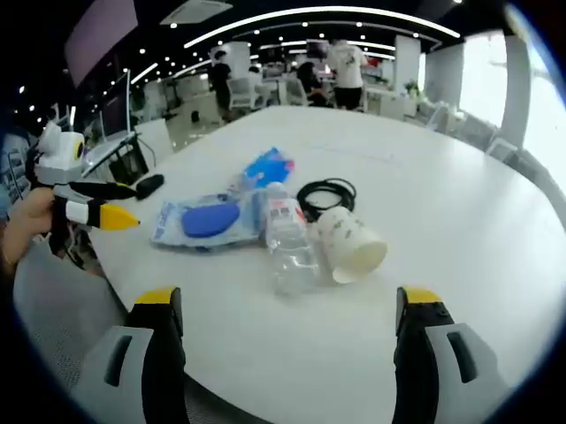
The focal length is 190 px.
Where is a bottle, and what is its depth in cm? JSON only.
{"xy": [295, 264], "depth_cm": 19.5}
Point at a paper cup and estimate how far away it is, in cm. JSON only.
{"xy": [355, 251], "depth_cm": 17.6}
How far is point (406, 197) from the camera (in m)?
0.325
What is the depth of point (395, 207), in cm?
30.5
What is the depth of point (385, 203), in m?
0.315
